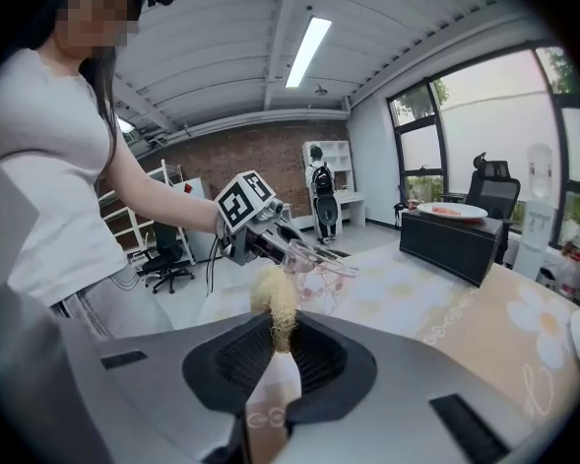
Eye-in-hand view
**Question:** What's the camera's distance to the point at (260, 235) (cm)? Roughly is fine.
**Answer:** 22 centimeters

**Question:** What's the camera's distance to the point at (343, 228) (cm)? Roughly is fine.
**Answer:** 323 centimeters

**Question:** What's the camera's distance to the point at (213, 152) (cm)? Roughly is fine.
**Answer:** 267 centimeters

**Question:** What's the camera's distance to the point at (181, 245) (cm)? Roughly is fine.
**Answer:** 230 centimeters

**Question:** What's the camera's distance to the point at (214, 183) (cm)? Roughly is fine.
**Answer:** 281 centimeters

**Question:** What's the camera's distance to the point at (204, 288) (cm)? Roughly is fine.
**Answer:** 168 centimeters

